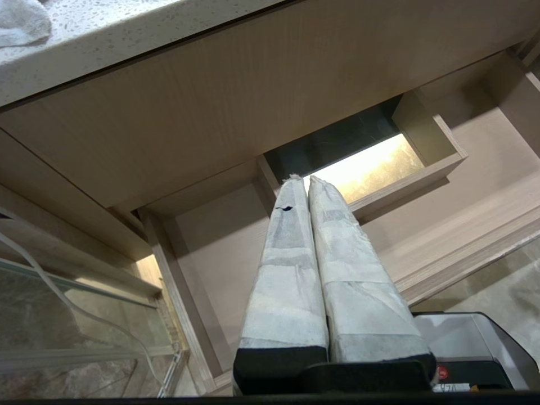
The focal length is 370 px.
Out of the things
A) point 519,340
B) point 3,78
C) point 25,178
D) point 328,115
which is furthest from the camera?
point 519,340

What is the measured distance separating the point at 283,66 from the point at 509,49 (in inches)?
26.97

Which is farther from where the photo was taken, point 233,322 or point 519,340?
point 519,340

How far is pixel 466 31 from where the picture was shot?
633 millimetres

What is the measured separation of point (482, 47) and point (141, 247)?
0.832 m

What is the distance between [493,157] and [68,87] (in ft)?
3.032

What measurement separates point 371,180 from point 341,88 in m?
0.359

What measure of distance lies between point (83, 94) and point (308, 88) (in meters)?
0.324

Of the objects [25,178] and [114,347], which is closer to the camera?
[25,178]

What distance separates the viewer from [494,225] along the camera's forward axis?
830mm

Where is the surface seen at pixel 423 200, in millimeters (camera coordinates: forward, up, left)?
(855, 4, -367)

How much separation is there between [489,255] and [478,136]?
1.397 ft

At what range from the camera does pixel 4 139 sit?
1.274ft

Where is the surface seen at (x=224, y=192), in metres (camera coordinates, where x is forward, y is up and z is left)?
(0.843, 0.022, 0.107)

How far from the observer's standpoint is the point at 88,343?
21.38 inches

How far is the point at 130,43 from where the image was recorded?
0.330 m

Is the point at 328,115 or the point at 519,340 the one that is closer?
the point at 328,115

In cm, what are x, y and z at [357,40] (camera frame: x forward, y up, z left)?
(51.3, 23.0, -12.4)

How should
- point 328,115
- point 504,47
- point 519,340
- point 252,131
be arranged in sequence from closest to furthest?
point 252,131 → point 328,115 → point 504,47 → point 519,340

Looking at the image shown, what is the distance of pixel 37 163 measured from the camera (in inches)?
17.41

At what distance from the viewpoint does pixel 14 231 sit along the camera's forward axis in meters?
0.454

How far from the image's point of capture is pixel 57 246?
0.535 metres

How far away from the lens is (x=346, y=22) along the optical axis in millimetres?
472
